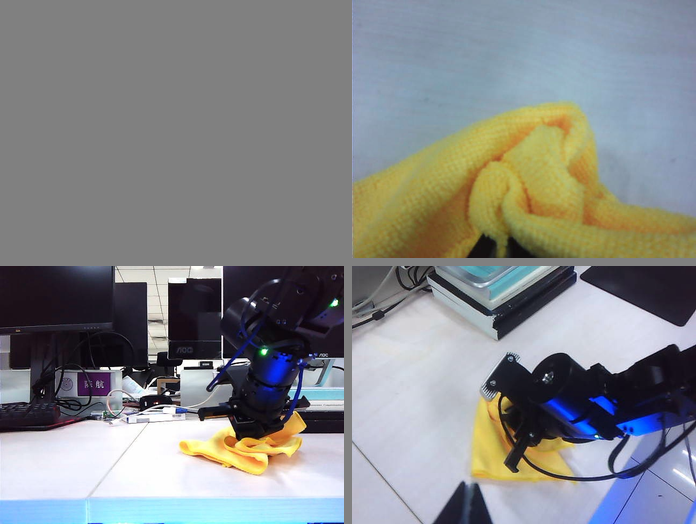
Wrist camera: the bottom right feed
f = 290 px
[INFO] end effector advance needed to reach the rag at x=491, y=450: 27 cm
